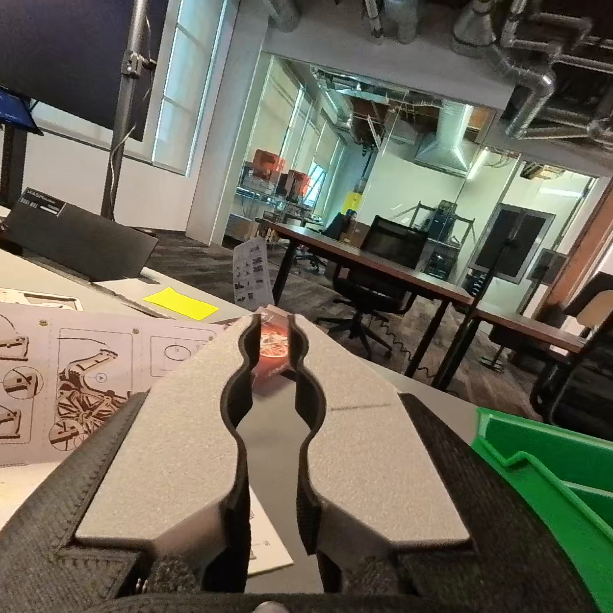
Between the spot at <547, 455> and the spot at <36, 517>, the one that lies farther from the camera is the spot at <547, 455>.
The camera sees the spot at <72, 494> at a depth of 65 millimeters.
The Euclidean distance from the spot at <322, 525> to the spot at <565, 487> measures 111 millimeters.
